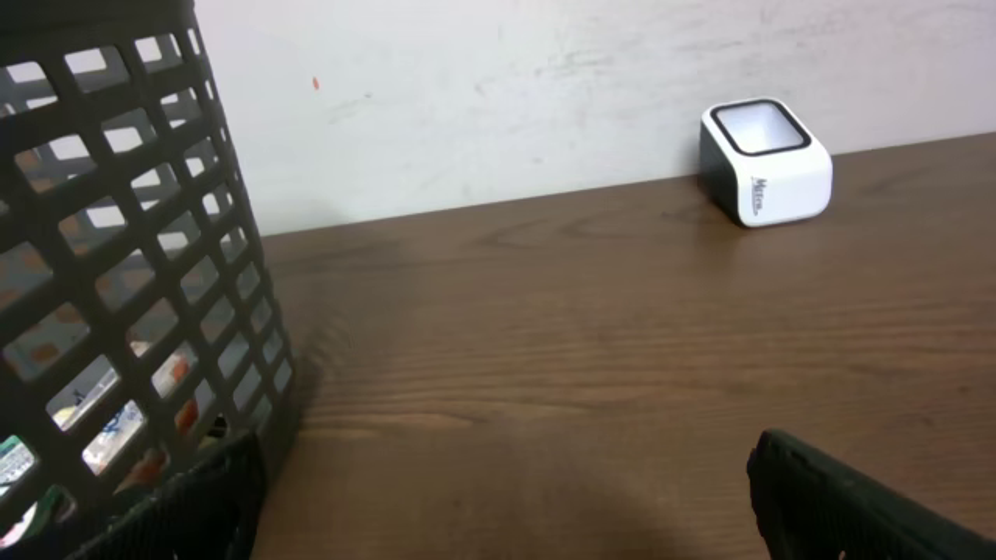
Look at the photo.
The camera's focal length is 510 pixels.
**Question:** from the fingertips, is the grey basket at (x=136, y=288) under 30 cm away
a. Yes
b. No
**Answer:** a.

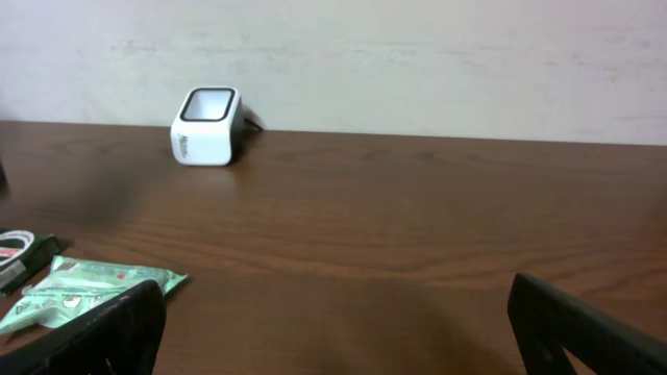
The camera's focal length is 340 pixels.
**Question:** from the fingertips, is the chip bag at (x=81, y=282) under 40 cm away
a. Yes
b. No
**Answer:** a.

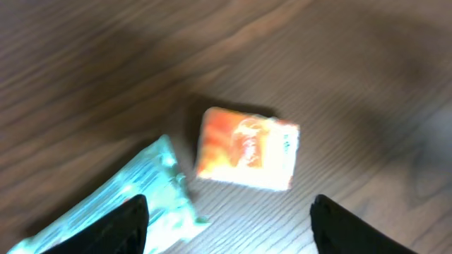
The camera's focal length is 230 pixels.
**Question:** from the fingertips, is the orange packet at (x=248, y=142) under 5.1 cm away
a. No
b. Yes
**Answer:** a.

